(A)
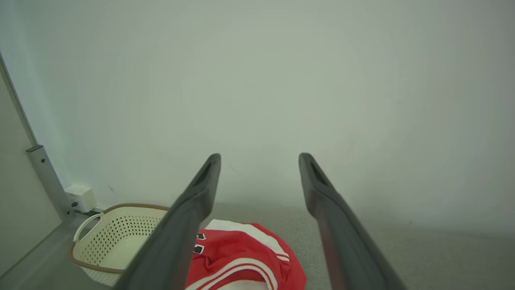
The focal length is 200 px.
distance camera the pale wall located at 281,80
It's roughly 42.6 cm from the lens.
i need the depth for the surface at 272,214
Roughly 52.3 cm.
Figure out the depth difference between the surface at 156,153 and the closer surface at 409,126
The gap is 12.1 cm.
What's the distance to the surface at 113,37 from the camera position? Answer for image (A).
It's about 44.8 cm away.
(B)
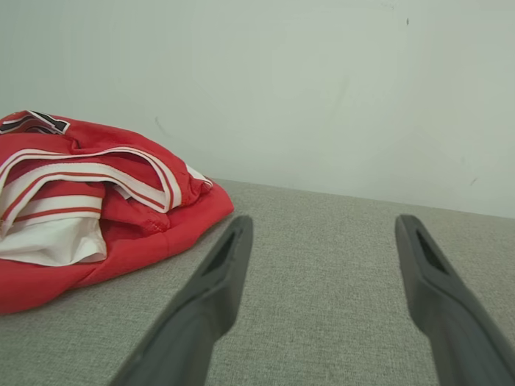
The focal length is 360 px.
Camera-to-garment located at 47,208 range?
It's 28.9 cm away.
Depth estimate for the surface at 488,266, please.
Somewhere near 31.4 cm.
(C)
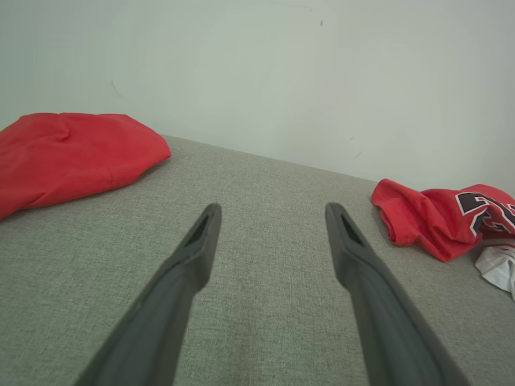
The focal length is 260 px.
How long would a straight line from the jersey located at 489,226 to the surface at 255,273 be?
Best guess: 25.7 cm.
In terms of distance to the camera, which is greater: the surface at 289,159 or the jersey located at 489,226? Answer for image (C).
I'd go with the surface at 289,159.
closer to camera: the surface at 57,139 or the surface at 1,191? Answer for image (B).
The closer one is the surface at 1,191.
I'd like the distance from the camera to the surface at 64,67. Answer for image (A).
49.2 cm or so.
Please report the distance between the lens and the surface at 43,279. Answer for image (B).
I'd estimate 26.3 cm.
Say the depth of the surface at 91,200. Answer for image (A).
Close to 62.8 cm.
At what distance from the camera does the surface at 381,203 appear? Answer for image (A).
48.5 cm from the camera.
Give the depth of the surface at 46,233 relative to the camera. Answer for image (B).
Its depth is about 28.3 cm.
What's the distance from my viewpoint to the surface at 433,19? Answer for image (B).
About 50.7 cm.
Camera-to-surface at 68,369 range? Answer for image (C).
Estimated at 14.7 cm.
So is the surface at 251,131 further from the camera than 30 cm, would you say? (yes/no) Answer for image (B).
Yes
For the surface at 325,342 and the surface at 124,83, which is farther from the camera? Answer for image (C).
The surface at 124,83 is the farther one.
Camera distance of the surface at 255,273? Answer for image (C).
Estimated at 21.9 cm.
